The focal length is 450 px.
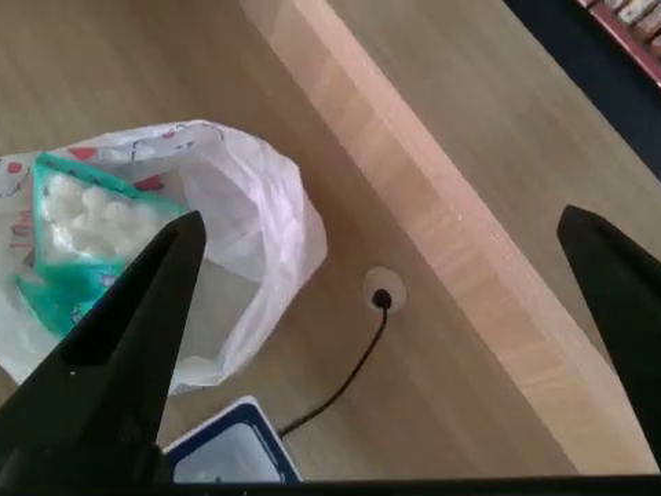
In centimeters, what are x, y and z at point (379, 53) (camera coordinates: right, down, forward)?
(3.4, -13.7, 31.5)

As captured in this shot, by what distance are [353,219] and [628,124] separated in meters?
2.096

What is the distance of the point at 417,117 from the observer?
29.9cm

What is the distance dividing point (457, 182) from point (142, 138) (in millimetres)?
311

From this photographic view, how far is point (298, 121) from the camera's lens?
0.587m

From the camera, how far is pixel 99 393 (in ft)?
0.231

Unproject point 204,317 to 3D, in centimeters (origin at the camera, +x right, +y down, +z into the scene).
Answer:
(-12.5, 7.0, 45.3)

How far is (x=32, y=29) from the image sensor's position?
531 mm

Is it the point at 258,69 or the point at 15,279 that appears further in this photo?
the point at 258,69

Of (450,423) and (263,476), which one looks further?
(450,423)

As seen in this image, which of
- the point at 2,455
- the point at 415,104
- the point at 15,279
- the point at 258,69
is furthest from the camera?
the point at 258,69

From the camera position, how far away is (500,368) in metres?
0.526

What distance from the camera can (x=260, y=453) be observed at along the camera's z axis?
36.4 centimetres

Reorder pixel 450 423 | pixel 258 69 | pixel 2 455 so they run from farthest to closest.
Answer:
pixel 258 69 → pixel 450 423 → pixel 2 455

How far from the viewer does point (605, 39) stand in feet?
6.575

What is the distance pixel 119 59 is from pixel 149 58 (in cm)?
3.5

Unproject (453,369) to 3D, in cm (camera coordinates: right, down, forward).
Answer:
(14.1, 14.0, 51.2)

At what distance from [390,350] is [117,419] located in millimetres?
446

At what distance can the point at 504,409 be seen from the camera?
0.509m

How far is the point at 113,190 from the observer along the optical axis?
433mm

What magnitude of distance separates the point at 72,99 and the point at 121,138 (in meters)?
0.122

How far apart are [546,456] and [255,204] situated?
43.2cm

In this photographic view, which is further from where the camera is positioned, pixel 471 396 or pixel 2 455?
pixel 471 396
